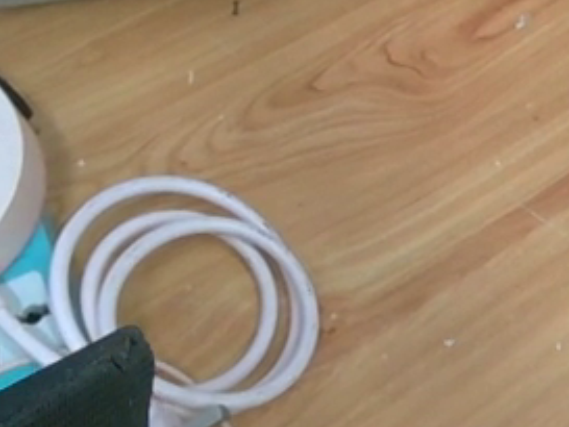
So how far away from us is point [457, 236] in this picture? 0.400 m
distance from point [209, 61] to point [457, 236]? 0.146 m
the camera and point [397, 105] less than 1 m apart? yes
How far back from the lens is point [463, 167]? 0.412 m
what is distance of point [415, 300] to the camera 0.390 m
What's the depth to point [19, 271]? 0.372 m
